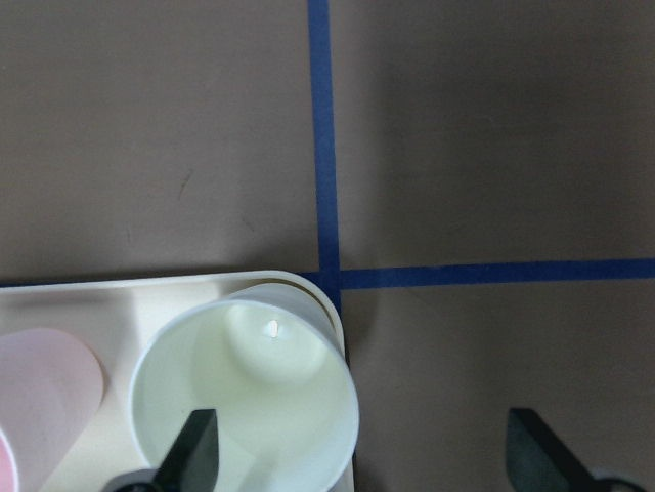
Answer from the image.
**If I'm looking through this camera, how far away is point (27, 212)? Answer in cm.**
23.5 centimeters

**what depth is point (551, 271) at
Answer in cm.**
23.3 centimeters

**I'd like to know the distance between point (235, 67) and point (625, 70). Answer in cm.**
18.3 centimeters

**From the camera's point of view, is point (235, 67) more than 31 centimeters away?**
no

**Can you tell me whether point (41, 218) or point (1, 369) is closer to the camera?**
point (1, 369)

